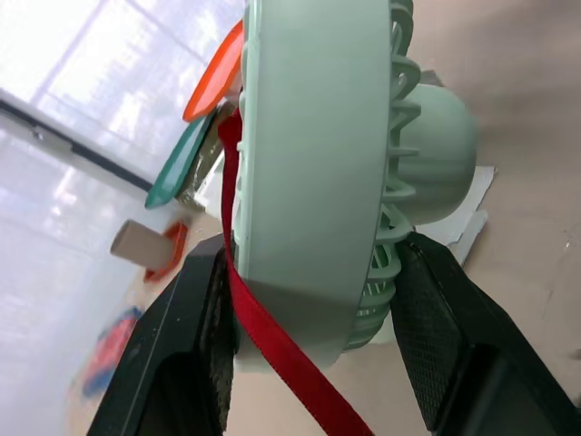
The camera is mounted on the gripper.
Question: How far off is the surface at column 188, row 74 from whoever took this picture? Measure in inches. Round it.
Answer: 36

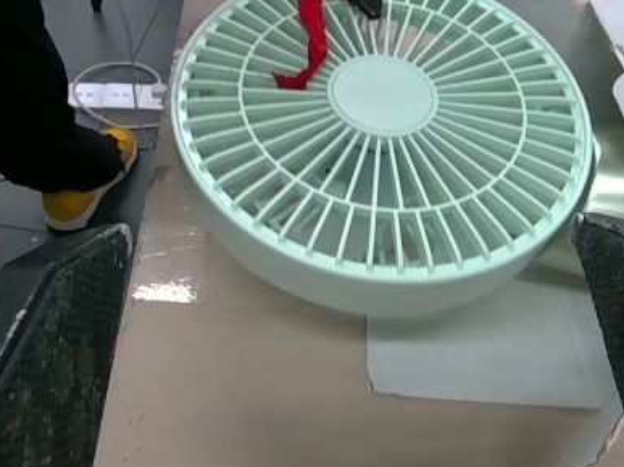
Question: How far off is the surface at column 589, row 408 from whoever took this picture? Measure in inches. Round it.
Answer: 9

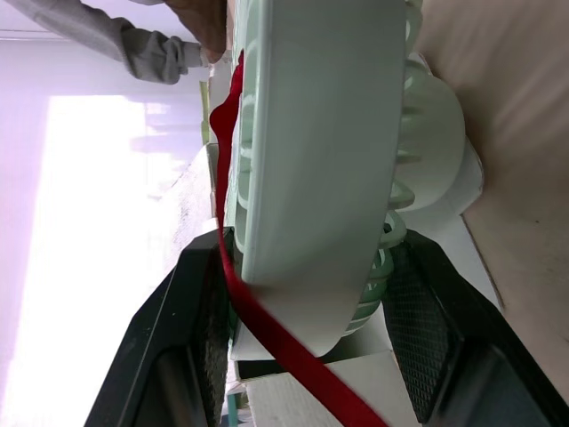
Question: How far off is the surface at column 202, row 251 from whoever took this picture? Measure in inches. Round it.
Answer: 3

